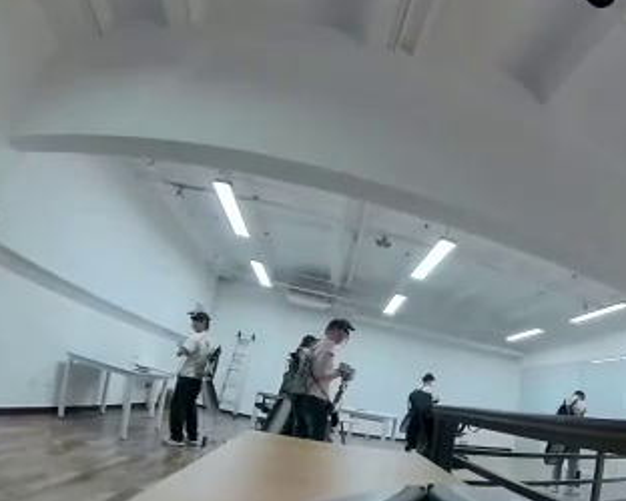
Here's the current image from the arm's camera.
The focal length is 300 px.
I need to know: is the spot at pixel (x=149, y=319) over 10 meters from the camera? Reply YES or NO. NO
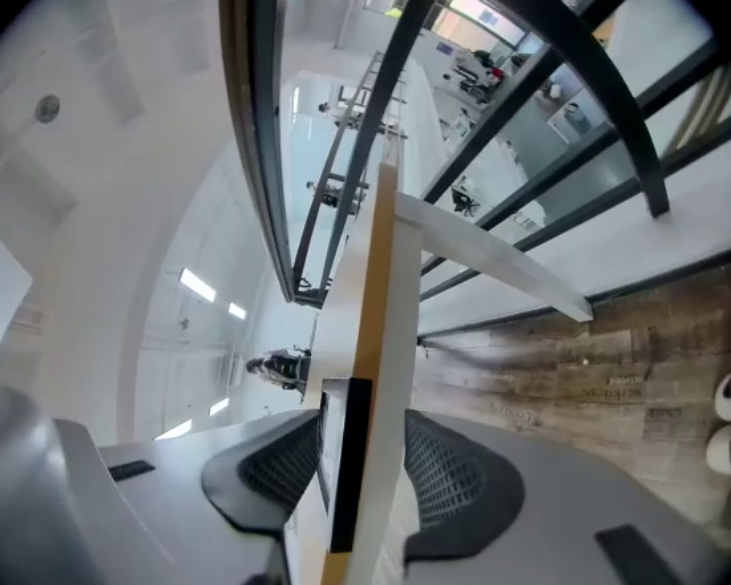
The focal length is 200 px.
I need to know: is the spot at pixel (x=394, y=378) over 0.4 meters from the camera? Reply YES or NO. NO
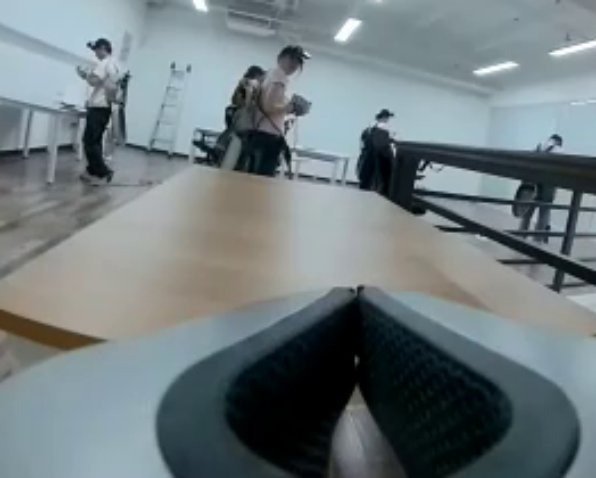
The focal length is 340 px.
I need to know: is the spot at pixel (x=344, y=35) over 9 meters from the camera? Reply YES or NO. NO
